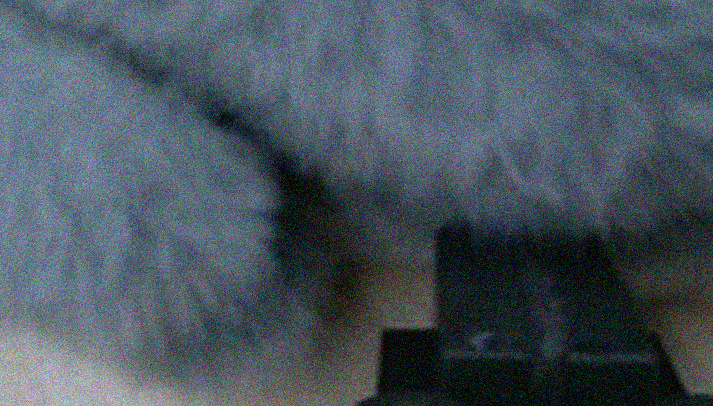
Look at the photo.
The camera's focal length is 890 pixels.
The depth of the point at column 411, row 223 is 9.3 cm.
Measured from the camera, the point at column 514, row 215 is 8.6 cm away.
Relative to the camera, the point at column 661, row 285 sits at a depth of 10.2 cm.
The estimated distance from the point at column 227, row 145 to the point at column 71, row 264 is 1.8 cm.
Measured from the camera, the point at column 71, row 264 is 8.4 cm away.
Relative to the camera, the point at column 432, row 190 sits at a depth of 8.6 cm.
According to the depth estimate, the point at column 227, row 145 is 8.7 cm from the camera.
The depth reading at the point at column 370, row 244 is 9.9 cm.
